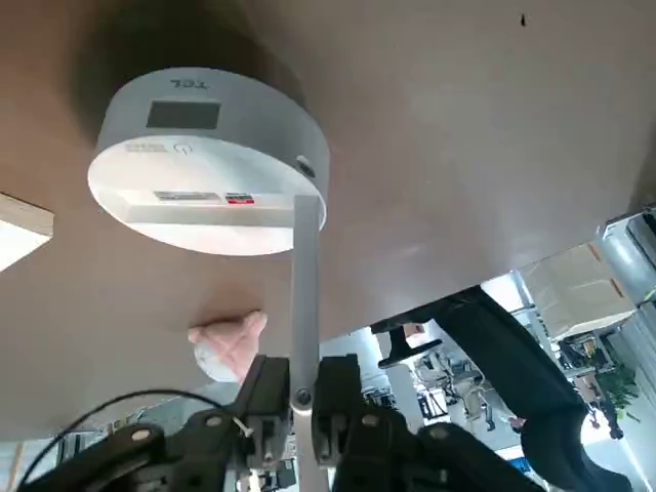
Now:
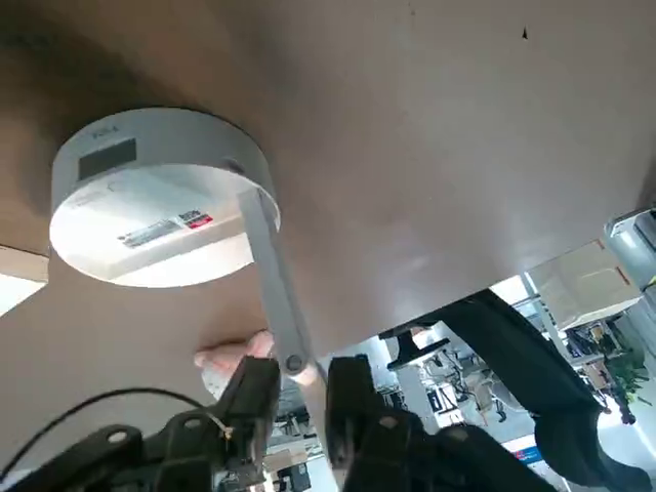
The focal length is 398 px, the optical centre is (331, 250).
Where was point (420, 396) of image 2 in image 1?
[410, 399]
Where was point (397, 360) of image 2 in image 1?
[388, 358]
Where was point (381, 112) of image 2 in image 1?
[383, 90]
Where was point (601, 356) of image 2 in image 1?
[592, 369]
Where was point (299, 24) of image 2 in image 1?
out of view
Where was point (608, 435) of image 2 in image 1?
[595, 448]
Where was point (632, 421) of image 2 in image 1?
[620, 436]
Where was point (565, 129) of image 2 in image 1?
[560, 122]
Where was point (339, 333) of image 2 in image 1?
[333, 320]
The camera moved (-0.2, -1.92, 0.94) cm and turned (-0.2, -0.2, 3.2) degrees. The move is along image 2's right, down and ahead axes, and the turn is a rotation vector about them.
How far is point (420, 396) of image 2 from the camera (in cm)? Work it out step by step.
Same point in image 1: (410, 399)
Lens distortion: small
Without the rotation = (410, 399) rotated by (0.2, 0.2, -3.2) degrees = (419, 393)
Parallax in y = 393 - 396 = -3 px, too small to triangulate
Estimated depth ≈ 288.0 cm
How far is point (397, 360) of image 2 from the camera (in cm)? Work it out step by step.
Same point in image 1: (388, 358)
Lens distortion: small
Without the rotation = (388, 358) rotated by (0.2, 0.2, -3.2) degrees = (395, 353)
Parallax in y = 353 - 360 = -7 px, too small to triangulate
Estimated depth ≈ 138.9 cm
